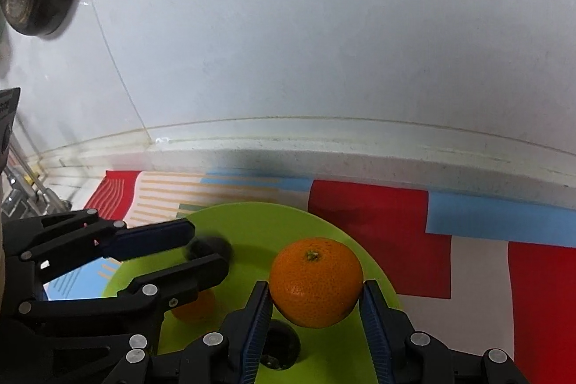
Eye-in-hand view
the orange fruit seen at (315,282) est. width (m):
0.038
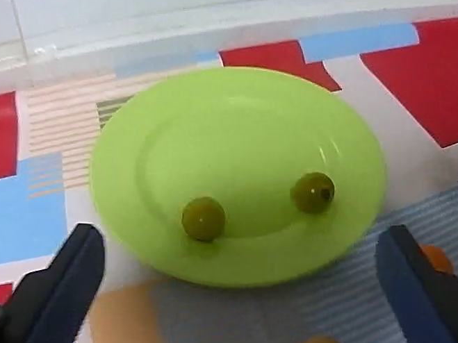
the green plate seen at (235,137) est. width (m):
0.214
